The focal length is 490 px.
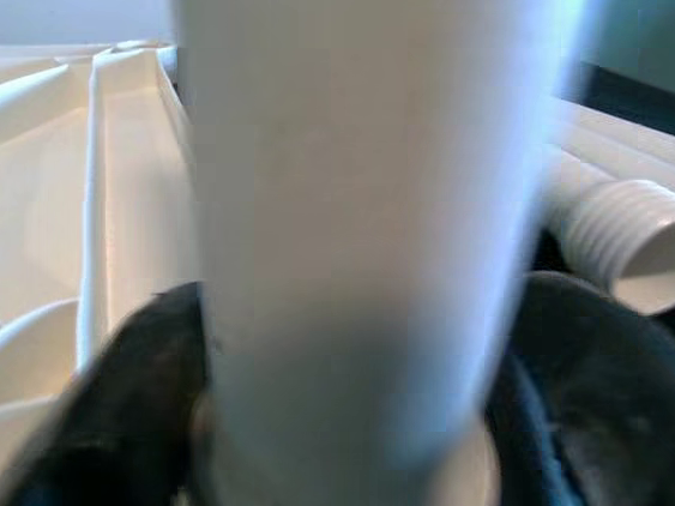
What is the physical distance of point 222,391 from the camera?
66 mm

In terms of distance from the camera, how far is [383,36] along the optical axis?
0.051 m

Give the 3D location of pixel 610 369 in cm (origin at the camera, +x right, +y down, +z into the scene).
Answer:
(3.6, 1.5, 6.3)

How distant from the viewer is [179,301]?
7.2 cm

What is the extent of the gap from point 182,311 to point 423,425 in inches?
1.47

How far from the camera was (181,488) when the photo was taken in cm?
6.8

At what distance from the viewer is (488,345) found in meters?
0.062

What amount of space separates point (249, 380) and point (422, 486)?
0.087 feet

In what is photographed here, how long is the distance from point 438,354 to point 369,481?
0.060 feet

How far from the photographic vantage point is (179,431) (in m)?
0.066

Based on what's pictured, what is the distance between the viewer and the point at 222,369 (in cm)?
6.5

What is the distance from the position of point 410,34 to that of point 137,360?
0.172 ft

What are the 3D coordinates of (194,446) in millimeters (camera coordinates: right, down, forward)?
(-21, 29, 71)

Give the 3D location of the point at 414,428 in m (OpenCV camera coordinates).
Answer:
(0.009, 0.021, 0.059)

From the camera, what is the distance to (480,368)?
0.062m

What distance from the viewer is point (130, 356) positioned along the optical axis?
6.4 cm
